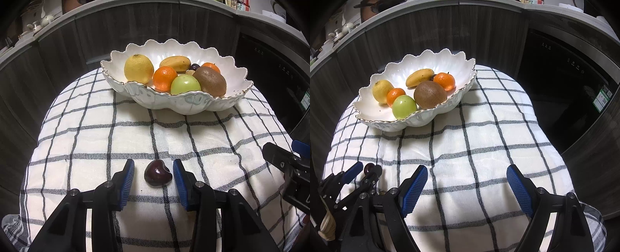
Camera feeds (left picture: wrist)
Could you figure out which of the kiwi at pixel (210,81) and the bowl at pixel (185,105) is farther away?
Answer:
the kiwi
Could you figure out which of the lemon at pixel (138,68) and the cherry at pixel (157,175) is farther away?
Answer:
the lemon
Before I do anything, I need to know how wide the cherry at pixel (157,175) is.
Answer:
2.6 cm
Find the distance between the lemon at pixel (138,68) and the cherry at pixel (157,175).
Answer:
16.6 cm
